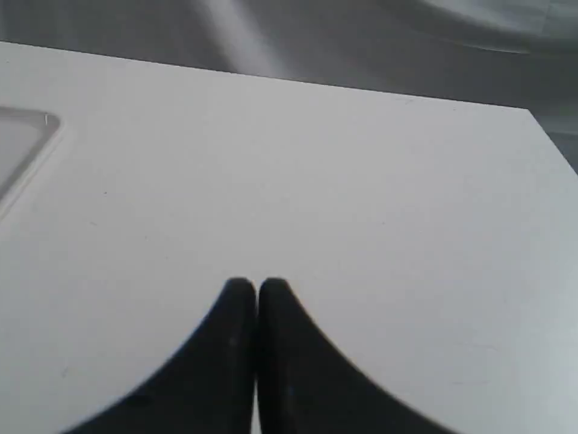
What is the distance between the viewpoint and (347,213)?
1.555 feet

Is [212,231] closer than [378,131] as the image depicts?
Yes

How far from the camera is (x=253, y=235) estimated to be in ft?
1.39

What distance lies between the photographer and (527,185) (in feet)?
1.89

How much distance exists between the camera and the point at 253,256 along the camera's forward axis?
1.324ft

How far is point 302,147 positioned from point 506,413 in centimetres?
31.3

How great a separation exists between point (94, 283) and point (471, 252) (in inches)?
11.87

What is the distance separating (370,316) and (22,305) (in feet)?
0.74

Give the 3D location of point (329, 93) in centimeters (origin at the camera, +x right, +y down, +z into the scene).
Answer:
(5.1, -15.7, 68.7)

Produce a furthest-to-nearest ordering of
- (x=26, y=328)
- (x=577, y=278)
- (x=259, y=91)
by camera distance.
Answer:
(x=259, y=91) → (x=577, y=278) → (x=26, y=328)

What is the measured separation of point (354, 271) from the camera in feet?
1.35

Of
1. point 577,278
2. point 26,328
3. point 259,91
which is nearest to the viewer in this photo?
point 26,328

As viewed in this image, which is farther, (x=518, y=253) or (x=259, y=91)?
(x=259, y=91)

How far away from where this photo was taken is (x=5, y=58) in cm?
59.8

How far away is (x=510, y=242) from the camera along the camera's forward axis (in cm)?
48.5

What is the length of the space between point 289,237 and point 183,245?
8.5 cm

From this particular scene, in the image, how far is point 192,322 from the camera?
1.122 feet

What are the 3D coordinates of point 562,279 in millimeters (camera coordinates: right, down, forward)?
(220, 50, 455)

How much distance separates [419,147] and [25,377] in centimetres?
45.6

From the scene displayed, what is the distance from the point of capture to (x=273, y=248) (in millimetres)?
417

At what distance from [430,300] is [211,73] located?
0.41 meters

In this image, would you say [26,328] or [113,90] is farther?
[113,90]

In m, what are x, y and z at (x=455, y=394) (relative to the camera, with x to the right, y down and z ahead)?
(0.100, 0.107, 0.339)
